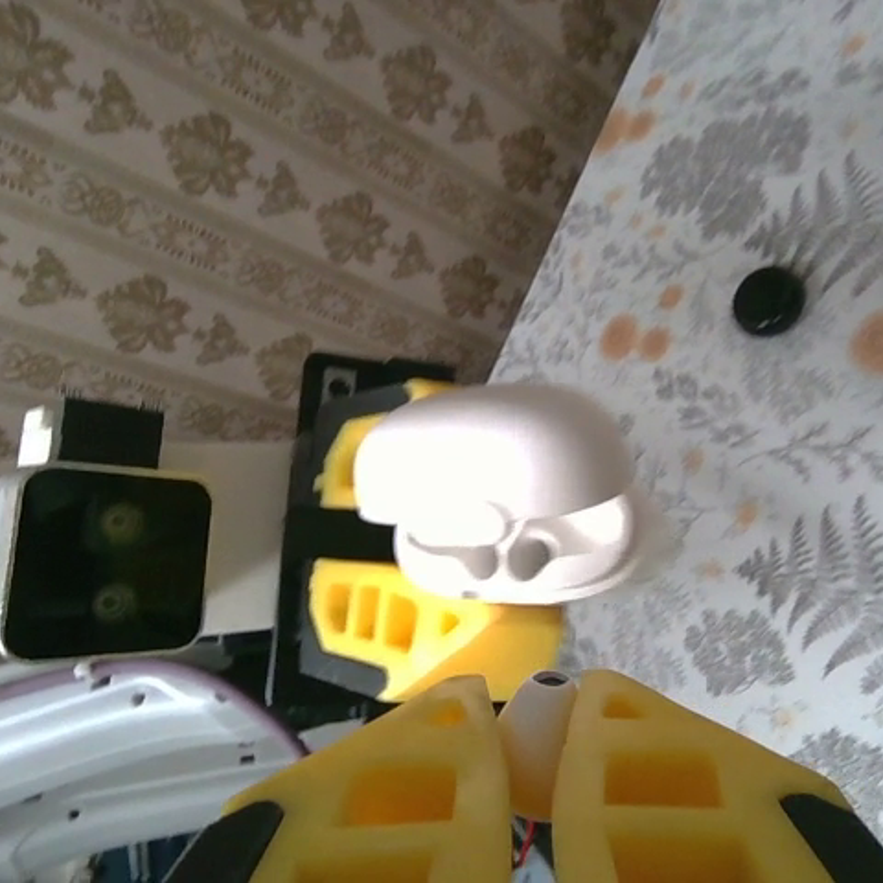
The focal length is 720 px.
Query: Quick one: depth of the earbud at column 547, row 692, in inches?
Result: Estimated at 3.4in.
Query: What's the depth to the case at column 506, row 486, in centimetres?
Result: 10.4cm.
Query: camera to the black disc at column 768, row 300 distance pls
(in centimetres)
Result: The camera is 46.4cm from the black disc at column 768, row 300.
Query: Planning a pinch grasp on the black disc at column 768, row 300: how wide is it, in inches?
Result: The black disc at column 768, row 300: about 1.8in.
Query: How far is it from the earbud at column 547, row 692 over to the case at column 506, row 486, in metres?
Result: ~0.030m
